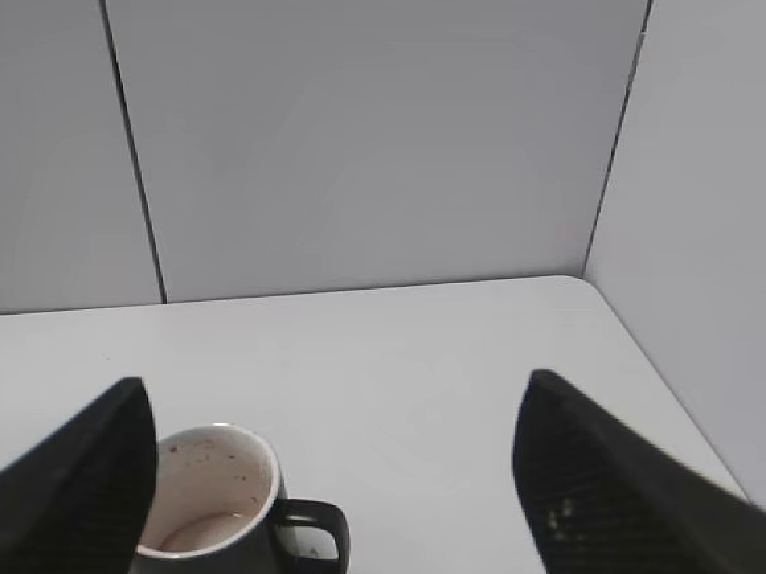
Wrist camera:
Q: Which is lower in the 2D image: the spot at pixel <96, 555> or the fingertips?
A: The spot at pixel <96, 555>
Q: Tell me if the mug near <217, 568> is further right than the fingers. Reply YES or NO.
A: NO
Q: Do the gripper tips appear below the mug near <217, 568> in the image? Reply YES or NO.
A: NO
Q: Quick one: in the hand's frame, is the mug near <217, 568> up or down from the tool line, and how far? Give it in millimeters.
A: 153 millimeters down
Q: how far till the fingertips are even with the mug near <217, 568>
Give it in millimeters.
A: Roughly 111 millimeters
